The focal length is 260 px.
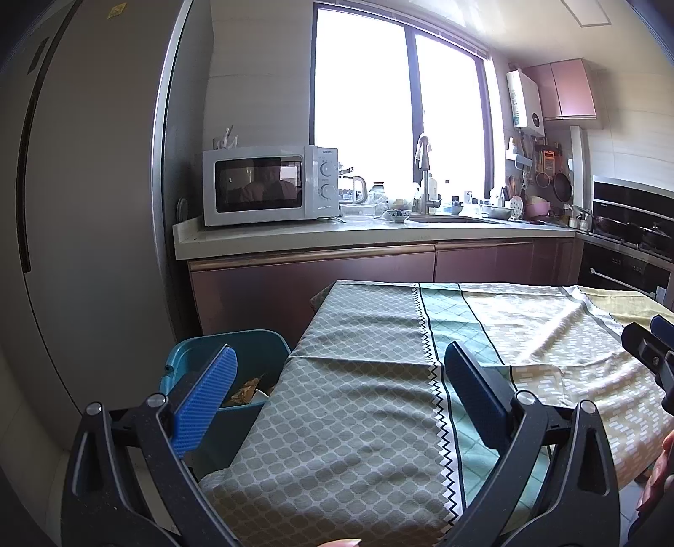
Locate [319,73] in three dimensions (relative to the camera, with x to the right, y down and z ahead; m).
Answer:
(-0.105, -1.078, 1.107)

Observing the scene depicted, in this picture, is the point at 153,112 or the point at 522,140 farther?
the point at 522,140

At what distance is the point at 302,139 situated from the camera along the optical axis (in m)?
1.08

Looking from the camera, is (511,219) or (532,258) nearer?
(532,258)

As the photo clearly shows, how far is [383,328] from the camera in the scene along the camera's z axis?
344 millimetres

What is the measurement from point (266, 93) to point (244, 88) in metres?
0.11

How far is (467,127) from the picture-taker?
1.50 meters

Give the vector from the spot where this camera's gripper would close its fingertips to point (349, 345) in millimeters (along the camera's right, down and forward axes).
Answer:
(13, 54, 175)

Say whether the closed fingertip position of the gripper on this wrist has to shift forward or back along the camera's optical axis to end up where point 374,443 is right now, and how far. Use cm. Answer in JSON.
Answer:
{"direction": "forward", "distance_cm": 3.5}

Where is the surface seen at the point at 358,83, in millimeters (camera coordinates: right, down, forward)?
(107, -1064, 1184)

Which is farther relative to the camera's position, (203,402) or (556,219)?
(556,219)

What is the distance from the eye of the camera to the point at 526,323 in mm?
329

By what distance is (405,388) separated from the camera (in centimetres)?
22.6

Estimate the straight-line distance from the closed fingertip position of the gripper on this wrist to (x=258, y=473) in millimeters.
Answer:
120

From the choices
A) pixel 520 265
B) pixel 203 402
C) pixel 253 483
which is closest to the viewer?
pixel 203 402

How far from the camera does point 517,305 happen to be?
1.287 feet

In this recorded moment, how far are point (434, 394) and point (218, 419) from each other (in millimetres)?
241

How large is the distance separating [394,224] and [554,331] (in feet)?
2.01

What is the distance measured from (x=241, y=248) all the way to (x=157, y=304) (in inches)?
9.56

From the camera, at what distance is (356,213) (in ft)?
3.35

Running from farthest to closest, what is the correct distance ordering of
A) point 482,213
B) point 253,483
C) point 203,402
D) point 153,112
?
point 482,213 > point 153,112 > point 253,483 > point 203,402

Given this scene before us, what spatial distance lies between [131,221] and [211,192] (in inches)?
13.20

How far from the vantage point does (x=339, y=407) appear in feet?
0.67

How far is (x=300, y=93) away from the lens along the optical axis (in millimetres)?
1010

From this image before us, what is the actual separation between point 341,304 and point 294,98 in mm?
1070

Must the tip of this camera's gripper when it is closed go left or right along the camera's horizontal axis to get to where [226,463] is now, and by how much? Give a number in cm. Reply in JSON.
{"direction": "left", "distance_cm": 16.2}

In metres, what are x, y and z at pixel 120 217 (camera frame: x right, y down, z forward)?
(-0.459, -0.114, 0.391)
